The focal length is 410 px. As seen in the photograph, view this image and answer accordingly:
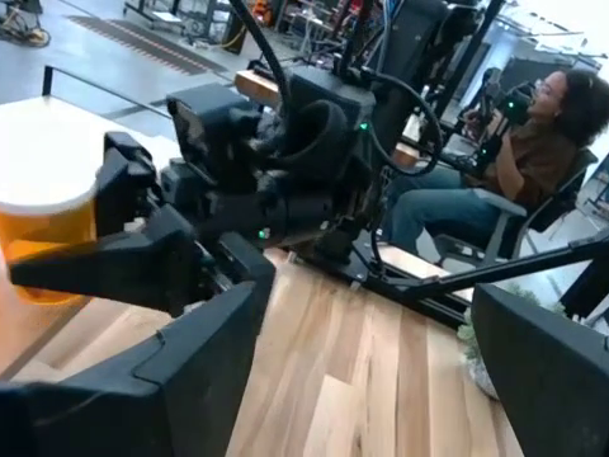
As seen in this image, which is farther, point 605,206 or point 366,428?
point 605,206

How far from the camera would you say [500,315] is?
86mm

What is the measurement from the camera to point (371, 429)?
0.422 metres

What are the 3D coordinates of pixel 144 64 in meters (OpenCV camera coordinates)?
(-1.481, -1.528, 3.936)

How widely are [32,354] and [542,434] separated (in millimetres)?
235

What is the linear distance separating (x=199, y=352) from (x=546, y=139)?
5.849 feet

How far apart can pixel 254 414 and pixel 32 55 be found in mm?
3737

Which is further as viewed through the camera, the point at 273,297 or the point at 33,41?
the point at 33,41

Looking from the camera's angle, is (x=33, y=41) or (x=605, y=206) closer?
(x=33, y=41)

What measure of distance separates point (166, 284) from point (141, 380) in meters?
0.170

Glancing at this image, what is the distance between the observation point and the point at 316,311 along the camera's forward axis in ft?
1.818

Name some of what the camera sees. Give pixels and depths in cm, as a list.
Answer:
- person [548, 140]: 152.6 cm

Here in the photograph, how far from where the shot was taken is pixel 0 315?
224 millimetres

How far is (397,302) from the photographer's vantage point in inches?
25.15

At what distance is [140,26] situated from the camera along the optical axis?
195.89 inches

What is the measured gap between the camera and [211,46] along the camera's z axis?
534.1 cm

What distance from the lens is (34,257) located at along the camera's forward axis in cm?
19.4

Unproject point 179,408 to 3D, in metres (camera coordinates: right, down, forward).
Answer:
(-0.018, 0.027, 0.062)
